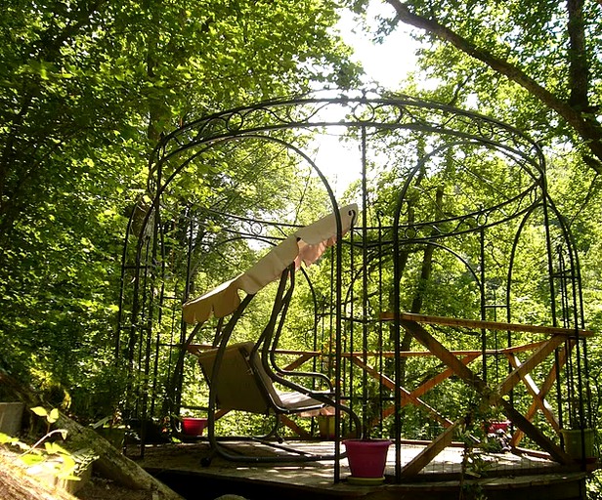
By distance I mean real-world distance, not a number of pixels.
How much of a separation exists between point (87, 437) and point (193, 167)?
3637 mm

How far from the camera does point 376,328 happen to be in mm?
7574

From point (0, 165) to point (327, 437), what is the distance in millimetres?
4622

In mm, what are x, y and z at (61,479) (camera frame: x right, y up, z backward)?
(-1039, -997, -2545)

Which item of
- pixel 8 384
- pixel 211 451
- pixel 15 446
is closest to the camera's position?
pixel 15 446

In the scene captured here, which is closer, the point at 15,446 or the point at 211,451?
the point at 15,446

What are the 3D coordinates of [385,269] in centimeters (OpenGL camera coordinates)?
(200, -45, -1390)

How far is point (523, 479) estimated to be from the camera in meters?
4.16

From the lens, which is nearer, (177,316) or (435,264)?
(177,316)

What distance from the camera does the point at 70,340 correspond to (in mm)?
5098

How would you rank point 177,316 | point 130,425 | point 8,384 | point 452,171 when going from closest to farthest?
point 8,384 → point 130,425 → point 177,316 → point 452,171

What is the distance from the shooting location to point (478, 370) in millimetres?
13203

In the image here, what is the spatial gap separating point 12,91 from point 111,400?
95.9 inches

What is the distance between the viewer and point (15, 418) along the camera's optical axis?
325 cm

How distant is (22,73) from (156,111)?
50.4 inches

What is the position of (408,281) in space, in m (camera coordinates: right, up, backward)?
(2.54, -0.75, -13.95)

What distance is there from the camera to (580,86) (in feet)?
28.2

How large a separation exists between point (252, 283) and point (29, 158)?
6.51 ft

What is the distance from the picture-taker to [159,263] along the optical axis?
6.41 metres

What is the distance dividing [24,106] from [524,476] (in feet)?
15.2

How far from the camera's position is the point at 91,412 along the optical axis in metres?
4.24

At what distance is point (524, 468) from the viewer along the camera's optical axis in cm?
439
